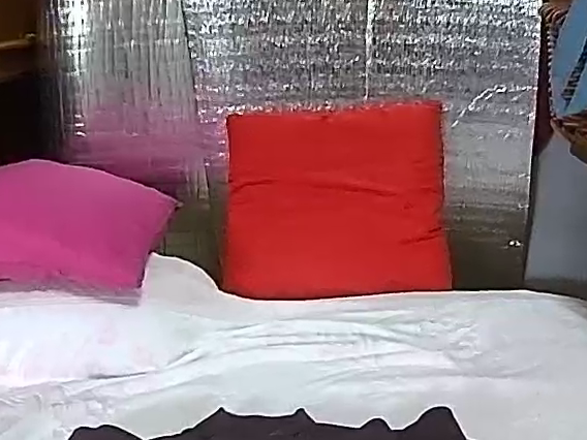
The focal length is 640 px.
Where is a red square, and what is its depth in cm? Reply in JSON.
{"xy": [336, 194], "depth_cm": 111.1}
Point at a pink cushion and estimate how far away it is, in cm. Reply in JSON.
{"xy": [37, 222], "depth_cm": 82.7}
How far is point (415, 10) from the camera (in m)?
1.103
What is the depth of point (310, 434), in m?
0.642
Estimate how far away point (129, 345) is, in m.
0.831
